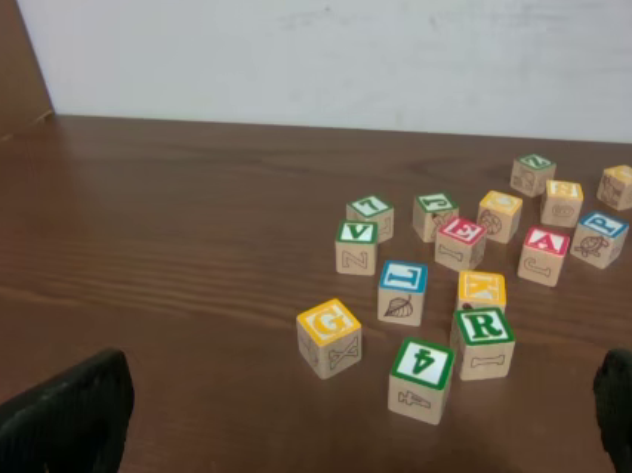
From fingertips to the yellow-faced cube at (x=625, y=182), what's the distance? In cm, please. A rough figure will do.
42 centimeters

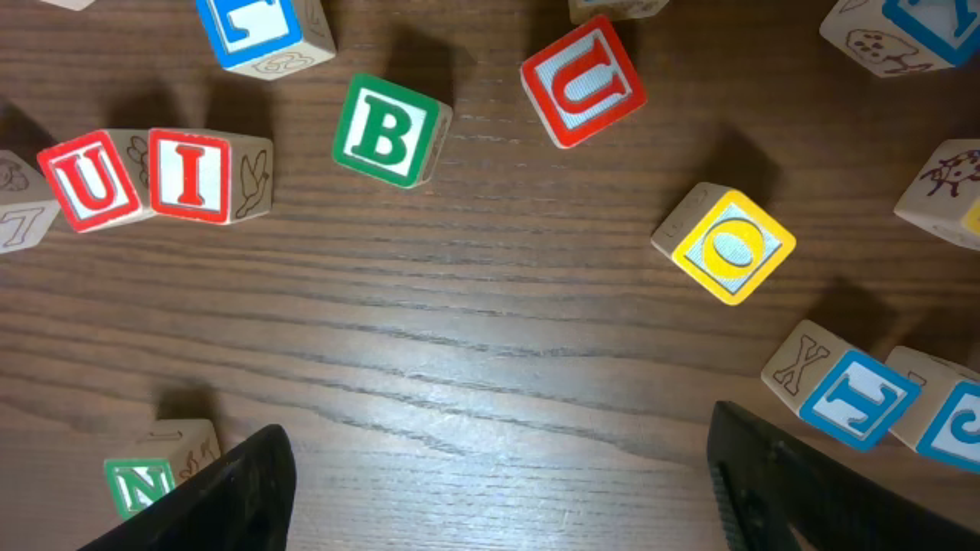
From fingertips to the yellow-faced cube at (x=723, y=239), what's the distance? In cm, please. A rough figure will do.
11 centimeters

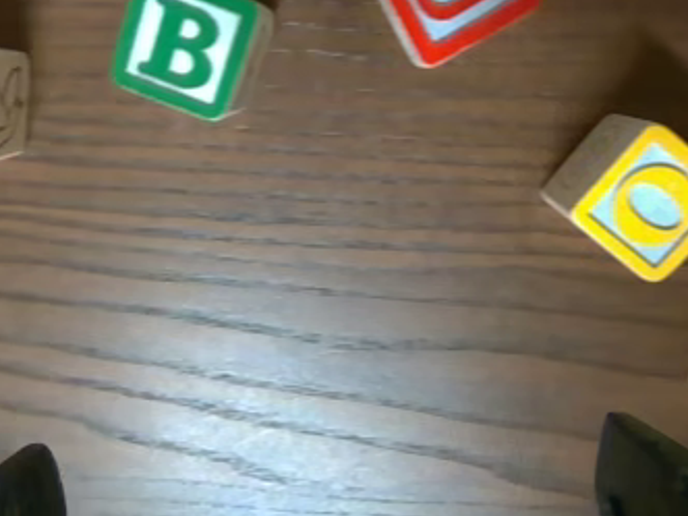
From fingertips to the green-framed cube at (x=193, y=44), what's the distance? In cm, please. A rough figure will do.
11 centimeters

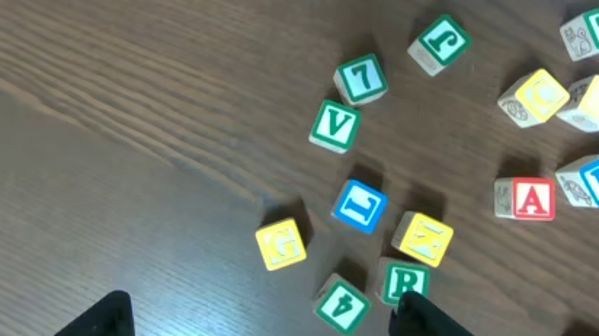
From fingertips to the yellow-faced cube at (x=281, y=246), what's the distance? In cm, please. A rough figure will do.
25 centimeters

